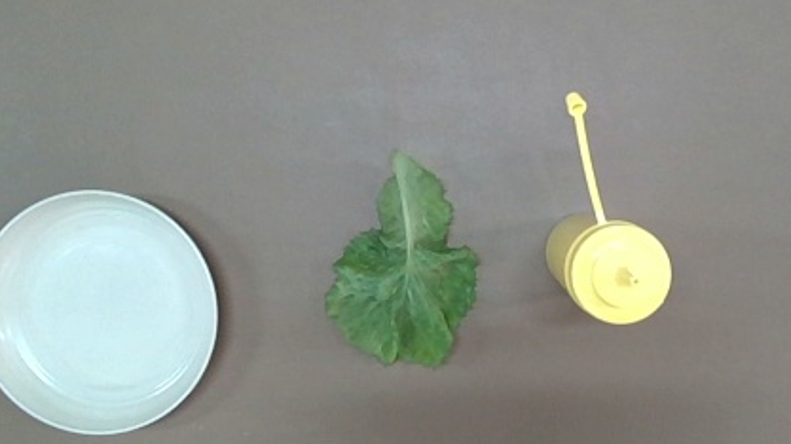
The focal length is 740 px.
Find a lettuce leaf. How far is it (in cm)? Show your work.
Position in the image: (401, 296)
Endpoints: (368, 352), (448, 204)
Size in pixels = sqrt((448 - 368)**2 + (352 - 204)**2) = 168 px
Physical size ~ 13.9 cm
Distance from the camera = focal length * physical size / size in pixels = 740 * 13.9 / 168 = 61.2 cm
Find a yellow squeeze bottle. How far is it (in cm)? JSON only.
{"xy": [611, 266], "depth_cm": 43.8}
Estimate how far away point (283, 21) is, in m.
0.601
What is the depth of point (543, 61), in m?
0.603
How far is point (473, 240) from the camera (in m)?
0.610
